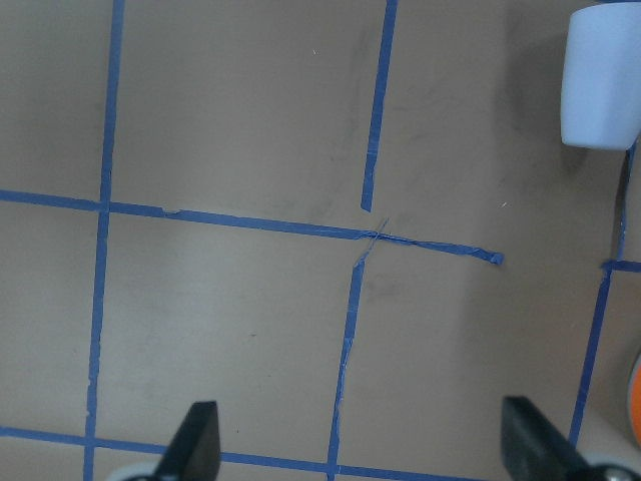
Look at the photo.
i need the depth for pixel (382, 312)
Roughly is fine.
Maybe 45 cm.
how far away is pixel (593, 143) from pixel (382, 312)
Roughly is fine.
Approximately 23 cm.
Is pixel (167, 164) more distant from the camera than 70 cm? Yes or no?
no
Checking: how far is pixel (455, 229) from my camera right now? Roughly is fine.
Around 44 cm.
